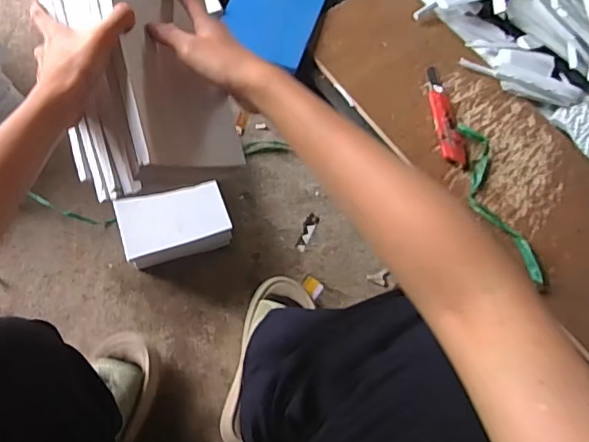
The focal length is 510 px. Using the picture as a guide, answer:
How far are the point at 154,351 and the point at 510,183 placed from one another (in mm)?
579

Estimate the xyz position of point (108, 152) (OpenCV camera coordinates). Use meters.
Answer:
(-0.161, -0.059, 0.420)

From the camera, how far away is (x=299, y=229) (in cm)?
84.6

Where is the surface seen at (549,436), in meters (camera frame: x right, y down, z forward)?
(0.108, 0.095, 0.259)

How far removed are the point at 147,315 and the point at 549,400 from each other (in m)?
0.590

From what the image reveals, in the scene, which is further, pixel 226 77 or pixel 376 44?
pixel 376 44

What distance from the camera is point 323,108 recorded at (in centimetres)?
37.4

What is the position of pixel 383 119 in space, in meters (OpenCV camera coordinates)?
(0.130, -0.161, 0.875)

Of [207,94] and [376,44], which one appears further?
[376,44]

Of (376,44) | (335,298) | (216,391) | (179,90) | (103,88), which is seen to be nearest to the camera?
(103,88)

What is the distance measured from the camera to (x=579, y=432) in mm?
257

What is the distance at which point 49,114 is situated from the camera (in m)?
0.337

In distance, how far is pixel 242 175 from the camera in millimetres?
851

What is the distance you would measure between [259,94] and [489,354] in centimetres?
23.2

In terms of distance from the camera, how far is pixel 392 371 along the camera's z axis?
0.400m

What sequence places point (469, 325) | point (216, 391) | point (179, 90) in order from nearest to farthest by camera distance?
1. point (469, 325)
2. point (179, 90)
3. point (216, 391)

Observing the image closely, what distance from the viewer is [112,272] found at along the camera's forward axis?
0.761 m

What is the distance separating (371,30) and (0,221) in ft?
2.507

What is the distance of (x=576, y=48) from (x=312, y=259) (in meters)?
0.521

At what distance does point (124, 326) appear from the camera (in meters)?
0.734

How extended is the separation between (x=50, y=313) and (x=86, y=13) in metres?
0.485

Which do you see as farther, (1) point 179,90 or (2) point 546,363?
(1) point 179,90

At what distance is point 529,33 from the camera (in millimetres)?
943
